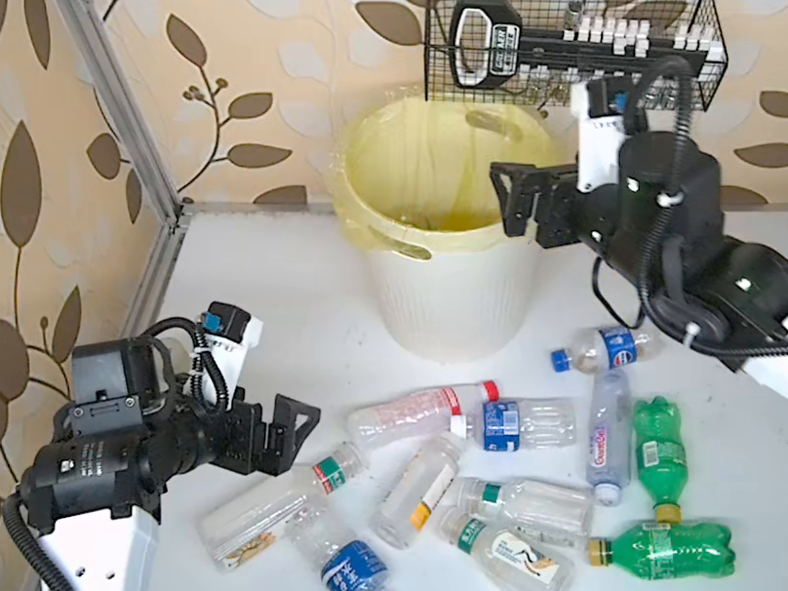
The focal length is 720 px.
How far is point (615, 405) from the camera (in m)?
0.977
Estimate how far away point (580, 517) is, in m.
0.849
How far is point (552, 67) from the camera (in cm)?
86.6
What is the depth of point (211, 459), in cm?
62.7
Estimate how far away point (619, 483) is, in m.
0.883
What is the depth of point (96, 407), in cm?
53.7
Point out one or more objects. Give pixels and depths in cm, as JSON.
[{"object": "clear bottle green neck band", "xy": [552, 515], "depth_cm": 87.7}]
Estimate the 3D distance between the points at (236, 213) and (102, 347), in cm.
70.9
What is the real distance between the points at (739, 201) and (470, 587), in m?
0.778
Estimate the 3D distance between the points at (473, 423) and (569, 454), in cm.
13.0
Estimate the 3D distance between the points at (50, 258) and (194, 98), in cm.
32.2
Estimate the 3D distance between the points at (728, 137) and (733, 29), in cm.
18.6
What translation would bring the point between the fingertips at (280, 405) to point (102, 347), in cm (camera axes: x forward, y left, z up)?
-19.9, 8.1, 7.8
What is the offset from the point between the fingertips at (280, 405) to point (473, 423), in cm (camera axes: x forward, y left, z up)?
18.5, -20.0, -5.6
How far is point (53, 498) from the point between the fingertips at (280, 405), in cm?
27.9
